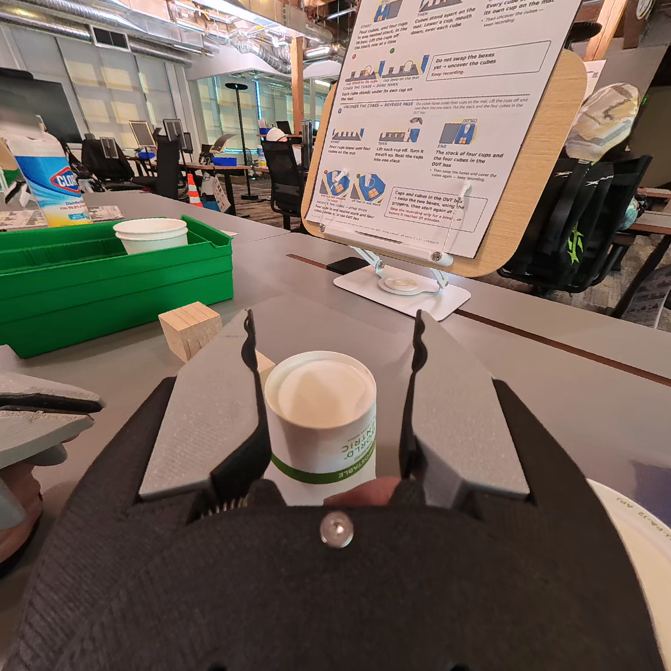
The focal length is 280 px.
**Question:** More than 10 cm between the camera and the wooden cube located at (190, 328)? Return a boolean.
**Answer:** True

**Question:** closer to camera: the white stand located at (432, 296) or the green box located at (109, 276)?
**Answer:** The green box is in front.

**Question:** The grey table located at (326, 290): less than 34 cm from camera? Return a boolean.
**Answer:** False

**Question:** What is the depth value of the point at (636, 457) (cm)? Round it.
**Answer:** That's 25 cm.

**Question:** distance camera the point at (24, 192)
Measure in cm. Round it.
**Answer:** Around 105 cm.

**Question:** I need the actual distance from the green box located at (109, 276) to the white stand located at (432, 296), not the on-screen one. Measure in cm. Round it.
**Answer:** Looks like 48 cm.

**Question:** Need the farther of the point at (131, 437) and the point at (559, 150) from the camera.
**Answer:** The point at (559, 150) is further.

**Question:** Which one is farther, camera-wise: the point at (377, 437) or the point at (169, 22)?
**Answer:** That's the point at (169, 22).

